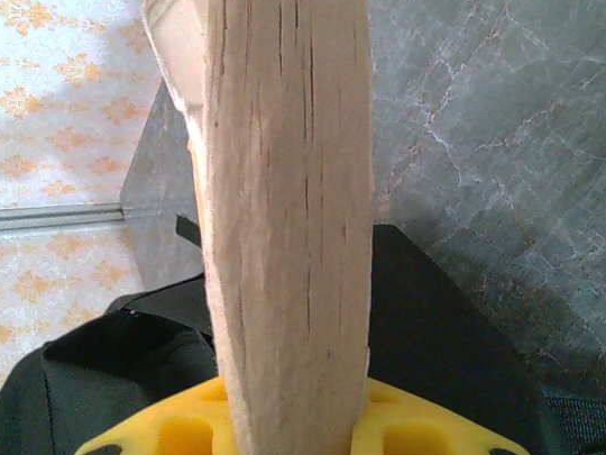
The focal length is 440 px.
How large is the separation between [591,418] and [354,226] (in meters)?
0.20

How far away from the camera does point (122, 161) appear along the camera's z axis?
0.74 metres

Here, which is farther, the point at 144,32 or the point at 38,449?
the point at 144,32

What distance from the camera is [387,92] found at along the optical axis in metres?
0.29

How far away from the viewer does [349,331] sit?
67 mm

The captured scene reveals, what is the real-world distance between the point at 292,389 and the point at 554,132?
7.99 inches

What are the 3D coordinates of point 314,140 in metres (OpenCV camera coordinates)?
(0.002, -0.012, 0.061)

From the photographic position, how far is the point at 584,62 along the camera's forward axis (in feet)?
0.65

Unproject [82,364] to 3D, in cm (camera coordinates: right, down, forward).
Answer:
(-13.1, 8.1, 25.8)

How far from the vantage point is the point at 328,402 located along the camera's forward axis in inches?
2.61

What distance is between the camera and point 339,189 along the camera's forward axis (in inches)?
2.51

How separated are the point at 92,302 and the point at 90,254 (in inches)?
3.70

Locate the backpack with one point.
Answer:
[434, 338]

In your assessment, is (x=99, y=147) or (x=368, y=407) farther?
(x=99, y=147)

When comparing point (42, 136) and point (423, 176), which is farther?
point (42, 136)

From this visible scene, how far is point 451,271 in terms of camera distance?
26.2cm

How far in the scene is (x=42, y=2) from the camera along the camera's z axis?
1.482ft

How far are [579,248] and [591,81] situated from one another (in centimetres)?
7.6
